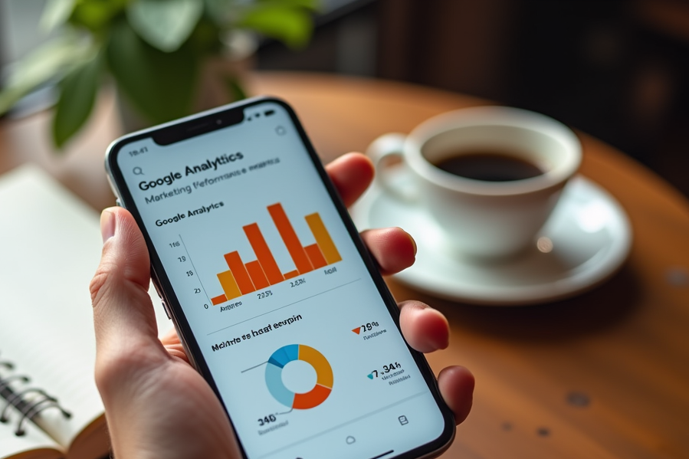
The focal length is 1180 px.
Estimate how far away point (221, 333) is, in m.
0.450
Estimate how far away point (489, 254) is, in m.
0.571
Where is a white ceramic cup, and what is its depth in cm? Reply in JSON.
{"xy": [481, 200], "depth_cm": 54.2}
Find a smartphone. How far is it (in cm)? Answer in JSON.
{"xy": [278, 301], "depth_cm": 46.1}
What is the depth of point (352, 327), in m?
0.461
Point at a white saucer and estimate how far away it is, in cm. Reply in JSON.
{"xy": [523, 277], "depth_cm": 56.6}
